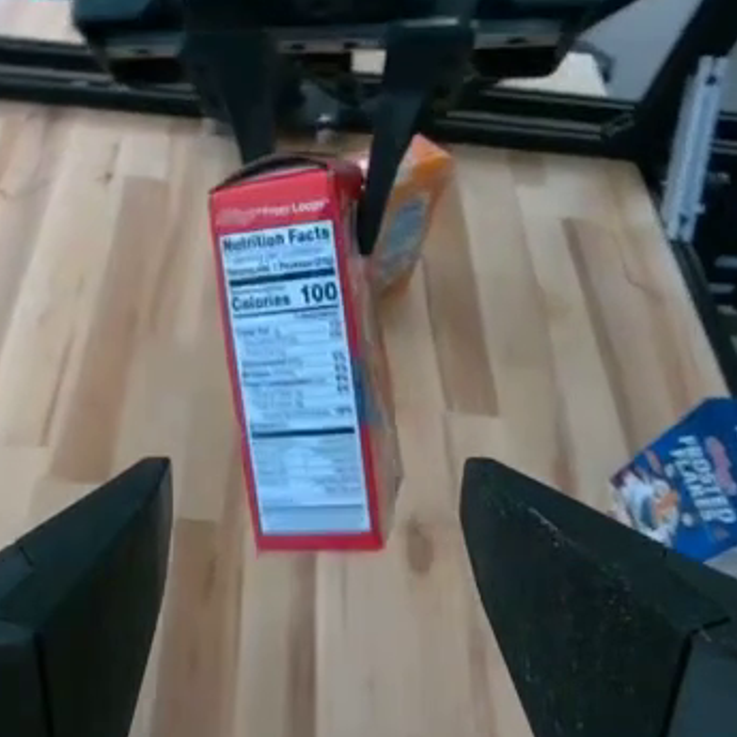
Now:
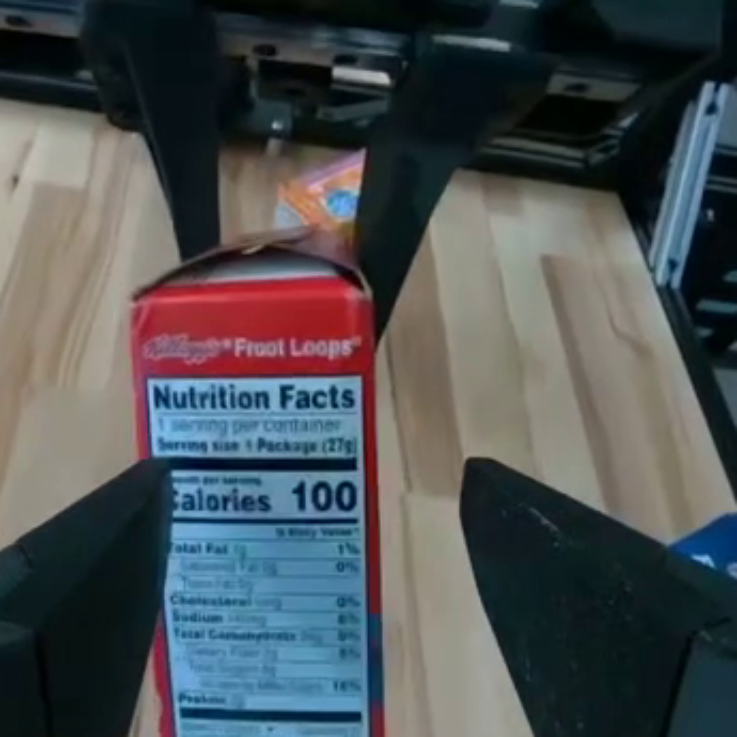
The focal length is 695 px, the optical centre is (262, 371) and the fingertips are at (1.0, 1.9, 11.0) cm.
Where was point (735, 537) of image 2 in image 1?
[713, 417]
